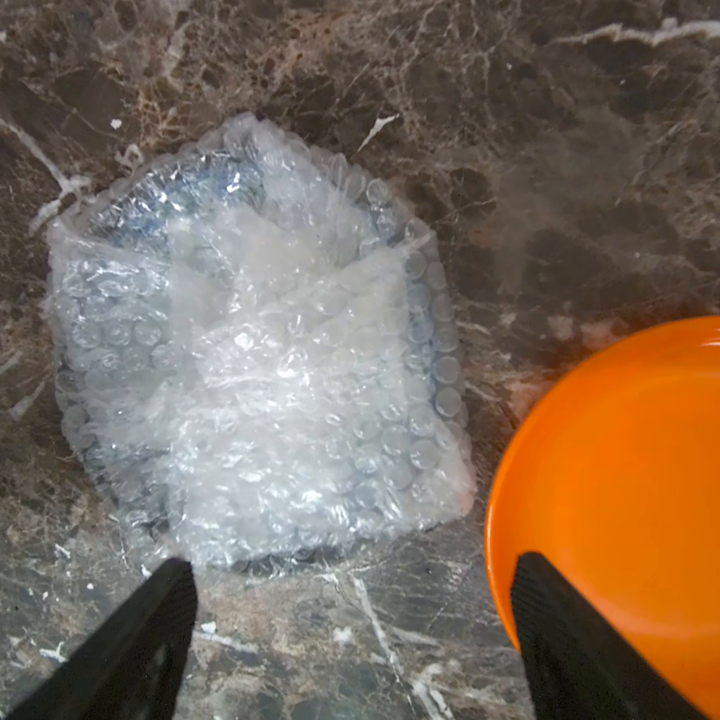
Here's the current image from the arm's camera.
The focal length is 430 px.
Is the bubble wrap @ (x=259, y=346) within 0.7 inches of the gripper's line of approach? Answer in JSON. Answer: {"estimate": false}
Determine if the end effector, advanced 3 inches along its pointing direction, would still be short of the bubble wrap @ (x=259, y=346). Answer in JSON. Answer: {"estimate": false}
